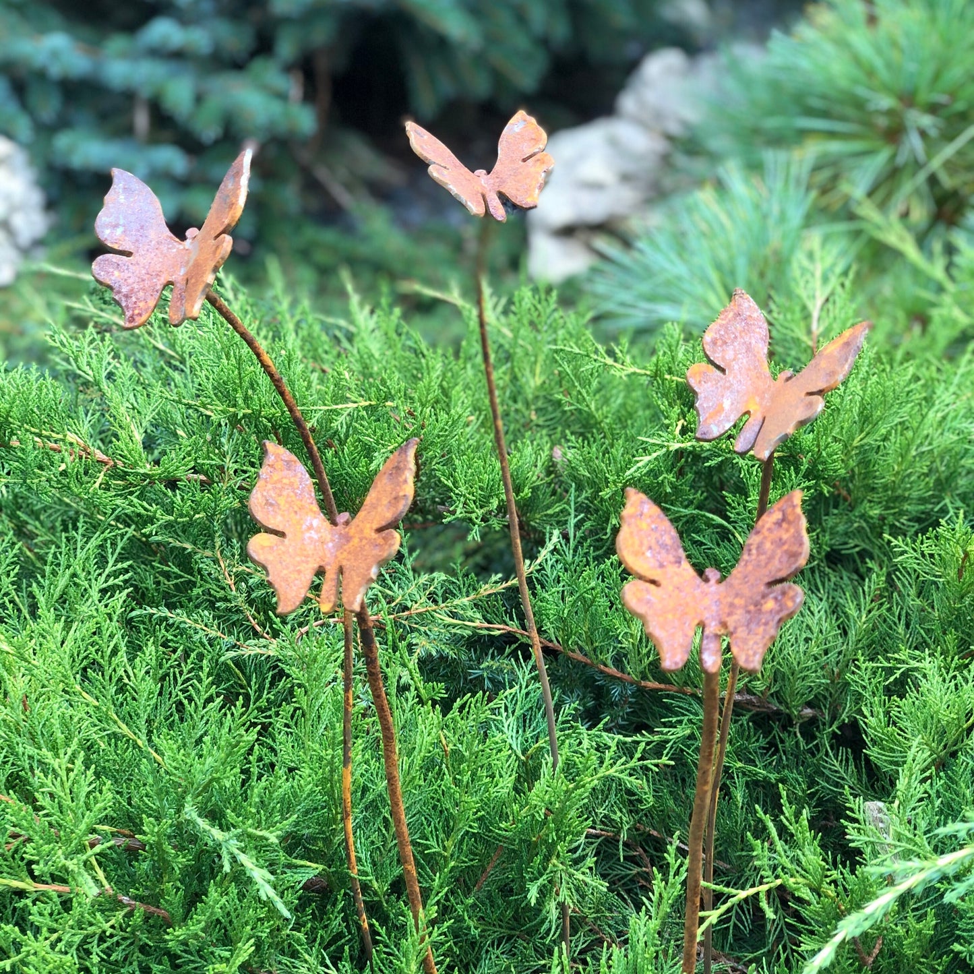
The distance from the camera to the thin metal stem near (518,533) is 86 centimeters.
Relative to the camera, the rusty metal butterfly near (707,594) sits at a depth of 75 centimeters.
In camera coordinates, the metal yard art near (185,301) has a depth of 80 centimeters.
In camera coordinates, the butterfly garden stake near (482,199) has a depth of 82 centimeters.
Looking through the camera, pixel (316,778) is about 89 centimeters away.
